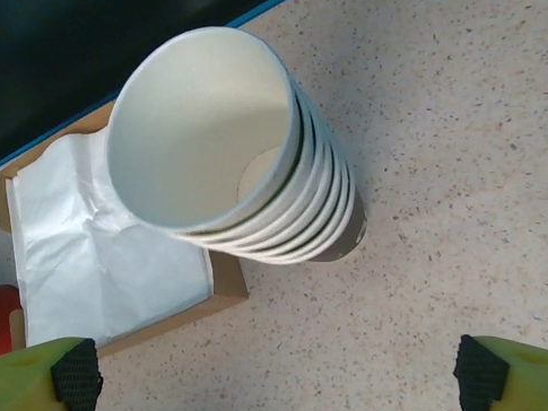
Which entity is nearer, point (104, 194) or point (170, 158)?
point (170, 158)

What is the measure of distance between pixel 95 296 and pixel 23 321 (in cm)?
9.0

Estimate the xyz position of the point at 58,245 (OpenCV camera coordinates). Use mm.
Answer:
(-203, 38, 412)

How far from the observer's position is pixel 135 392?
1.300 ft

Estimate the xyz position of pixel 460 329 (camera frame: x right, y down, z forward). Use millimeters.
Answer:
(130, 86, 310)

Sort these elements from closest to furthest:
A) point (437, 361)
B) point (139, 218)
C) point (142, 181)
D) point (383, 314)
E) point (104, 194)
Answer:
point (139, 218), point (142, 181), point (437, 361), point (383, 314), point (104, 194)

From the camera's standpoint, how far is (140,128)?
7.99 inches

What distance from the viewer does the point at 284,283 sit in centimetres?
36.6

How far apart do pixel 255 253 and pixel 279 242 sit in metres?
0.018

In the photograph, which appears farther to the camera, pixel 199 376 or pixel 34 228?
pixel 34 228

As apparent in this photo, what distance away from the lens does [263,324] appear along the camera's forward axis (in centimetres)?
36.5

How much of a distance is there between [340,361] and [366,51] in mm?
259

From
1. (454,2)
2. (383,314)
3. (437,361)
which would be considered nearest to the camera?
(437,361)

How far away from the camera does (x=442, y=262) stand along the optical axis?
0.324 metres

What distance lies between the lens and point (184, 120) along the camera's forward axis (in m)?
0.215

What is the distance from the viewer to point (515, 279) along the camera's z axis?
30.4 centimetres

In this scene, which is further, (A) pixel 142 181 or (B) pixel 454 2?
(B) pixel 454 2

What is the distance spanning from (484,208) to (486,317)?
0.077m

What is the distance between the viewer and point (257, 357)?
1.185ft

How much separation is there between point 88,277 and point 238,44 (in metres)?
0.279

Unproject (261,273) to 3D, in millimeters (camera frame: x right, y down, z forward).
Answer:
(-11, 57, 375)

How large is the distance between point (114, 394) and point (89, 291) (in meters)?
0.103

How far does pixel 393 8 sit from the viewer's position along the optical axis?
0.383 meters
